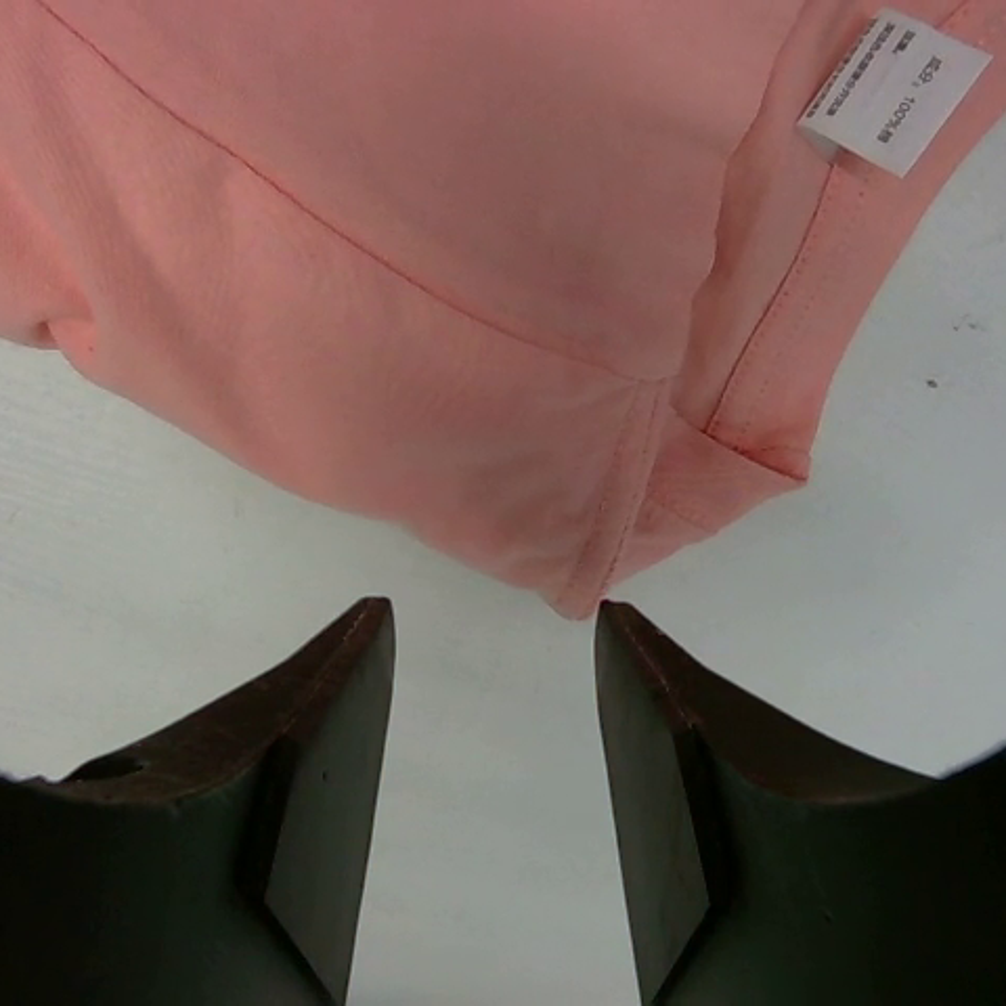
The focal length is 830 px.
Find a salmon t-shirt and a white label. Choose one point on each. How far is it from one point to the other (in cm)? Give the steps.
Salmon t-shirt: pixel (510, 277), depth ≈ 17.1 cm
White label: pixel (906, 74), depth ≈ 16.3 cm
Gap across the image ≈ 8.8 cm
Depth gap = 17.1 - 16.3 = 0.8 cm
Distance = sqrt(gap across the image^2 + depth gap^2) = sqrt(8.8^2 + 0.8^2) = 8.8 cm
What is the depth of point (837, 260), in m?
0.188
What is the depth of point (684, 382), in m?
0.197
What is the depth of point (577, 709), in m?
0.254
